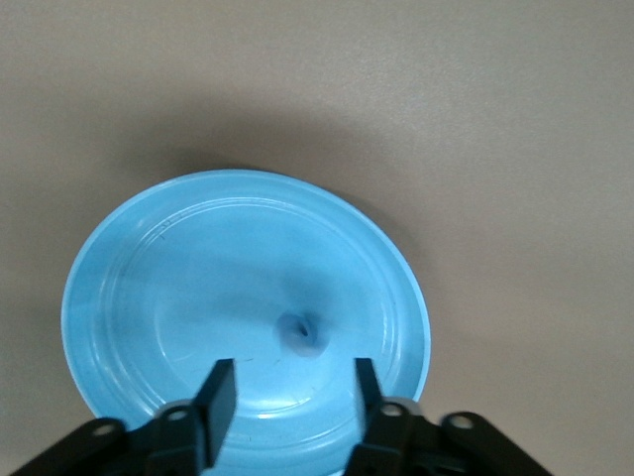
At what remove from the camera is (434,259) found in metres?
0.214

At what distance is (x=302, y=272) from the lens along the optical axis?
0.691ft

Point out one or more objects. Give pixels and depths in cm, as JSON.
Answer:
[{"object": "small blue letter", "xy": [301, 332], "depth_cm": 22.3}]

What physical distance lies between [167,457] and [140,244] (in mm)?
135

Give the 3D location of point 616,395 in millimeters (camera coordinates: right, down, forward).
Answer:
(186, 97, 237)

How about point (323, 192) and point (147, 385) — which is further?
point (147, 385)

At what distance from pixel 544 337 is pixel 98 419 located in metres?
0.230

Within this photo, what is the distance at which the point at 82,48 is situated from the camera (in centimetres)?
18.4

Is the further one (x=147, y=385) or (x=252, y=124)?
(x=147, y=385)

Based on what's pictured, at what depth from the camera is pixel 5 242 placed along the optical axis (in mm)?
213

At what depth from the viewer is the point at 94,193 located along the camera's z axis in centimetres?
20.5

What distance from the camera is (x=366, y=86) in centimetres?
18.8

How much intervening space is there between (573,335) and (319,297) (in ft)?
0.504

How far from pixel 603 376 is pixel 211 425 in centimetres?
23.9

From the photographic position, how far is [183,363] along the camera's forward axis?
0.229m

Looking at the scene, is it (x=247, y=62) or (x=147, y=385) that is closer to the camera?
(x=247, y=62)

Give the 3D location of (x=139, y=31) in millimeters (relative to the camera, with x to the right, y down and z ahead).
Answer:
(-86, -100, 181)

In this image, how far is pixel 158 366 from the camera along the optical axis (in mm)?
229
